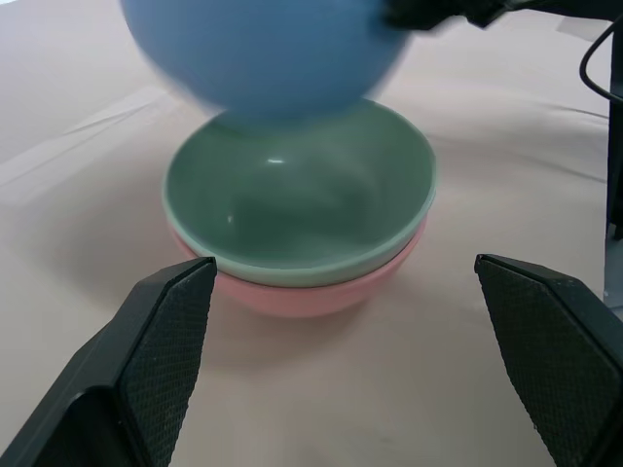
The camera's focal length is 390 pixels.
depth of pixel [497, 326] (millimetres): 92
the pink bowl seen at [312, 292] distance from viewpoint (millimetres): 162
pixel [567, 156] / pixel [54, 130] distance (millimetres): 451
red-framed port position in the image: Red-framed port not visible
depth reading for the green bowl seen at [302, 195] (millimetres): 255
